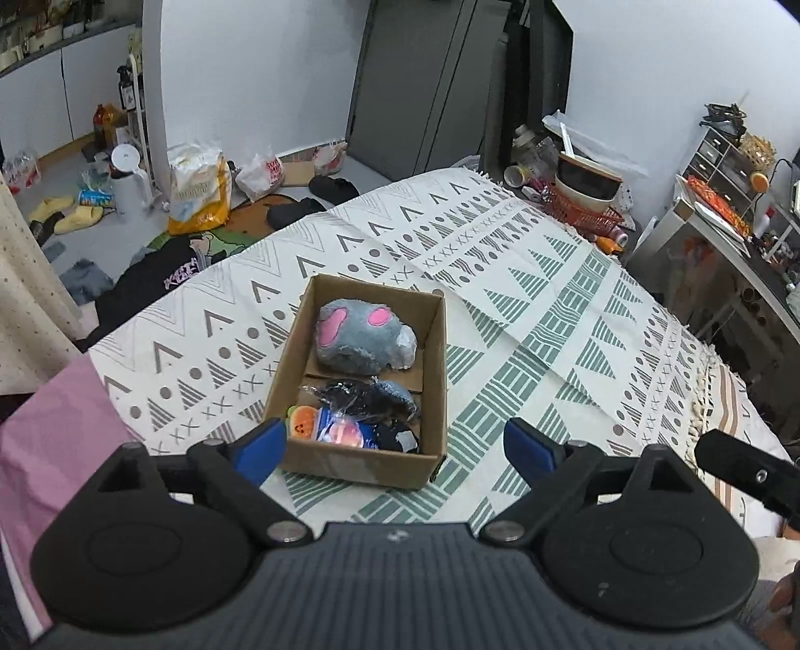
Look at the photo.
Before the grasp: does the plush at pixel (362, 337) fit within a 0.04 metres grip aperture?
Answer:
no
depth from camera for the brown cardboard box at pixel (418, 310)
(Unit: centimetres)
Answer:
43.5 centimetres.
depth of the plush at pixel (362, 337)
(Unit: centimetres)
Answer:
Somewhere near 38.5 centimetres.
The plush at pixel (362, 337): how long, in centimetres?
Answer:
11.5 centimetres, roughly.
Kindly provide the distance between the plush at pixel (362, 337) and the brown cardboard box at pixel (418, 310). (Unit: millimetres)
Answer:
The distance is about 85 millimetres.
